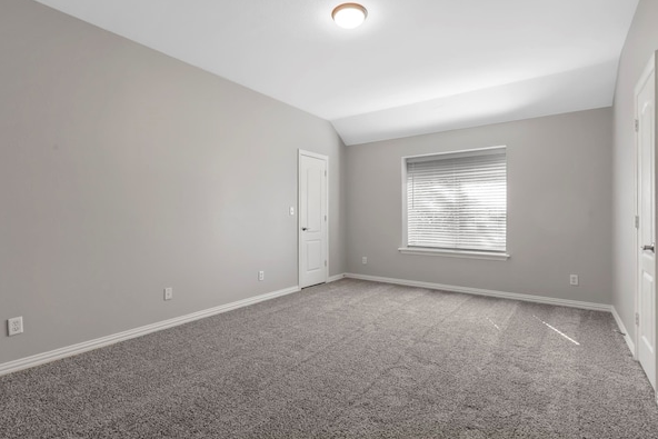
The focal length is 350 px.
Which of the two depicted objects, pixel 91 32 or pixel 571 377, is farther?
pixel 91 32

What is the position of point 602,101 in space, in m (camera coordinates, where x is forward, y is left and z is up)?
(4.07, -3.22, 1.39)

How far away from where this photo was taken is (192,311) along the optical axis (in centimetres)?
382

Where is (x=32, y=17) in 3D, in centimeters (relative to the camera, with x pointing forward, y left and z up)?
(264, 230, 157)

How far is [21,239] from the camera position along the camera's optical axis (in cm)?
260

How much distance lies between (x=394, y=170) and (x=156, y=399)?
15.3 feet

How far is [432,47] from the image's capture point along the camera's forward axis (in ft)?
10.9

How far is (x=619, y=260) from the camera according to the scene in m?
3.62

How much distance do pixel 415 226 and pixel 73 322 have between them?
15.2 feet

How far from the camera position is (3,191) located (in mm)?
2513

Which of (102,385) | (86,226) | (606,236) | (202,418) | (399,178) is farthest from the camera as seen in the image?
(399,178)

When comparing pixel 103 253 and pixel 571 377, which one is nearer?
pixel 571 377

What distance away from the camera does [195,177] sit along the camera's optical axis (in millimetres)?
3847

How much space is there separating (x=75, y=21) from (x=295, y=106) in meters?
2.80

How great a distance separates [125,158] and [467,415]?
3.42 meters

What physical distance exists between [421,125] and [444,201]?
4.09 ft

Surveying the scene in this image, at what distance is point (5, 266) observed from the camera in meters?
2.52

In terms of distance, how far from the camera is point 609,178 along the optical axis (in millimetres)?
4102

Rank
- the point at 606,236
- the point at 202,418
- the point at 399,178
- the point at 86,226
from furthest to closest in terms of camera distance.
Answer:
the point at 399,178, the point at 606,236, the point at 86,226, the point at 202,418

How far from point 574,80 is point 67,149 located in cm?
515

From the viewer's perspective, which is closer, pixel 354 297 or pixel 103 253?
pixel 103 253

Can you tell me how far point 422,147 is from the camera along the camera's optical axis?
551 centimetres

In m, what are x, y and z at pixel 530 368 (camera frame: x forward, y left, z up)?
(2.62, -1.52, -1.12)
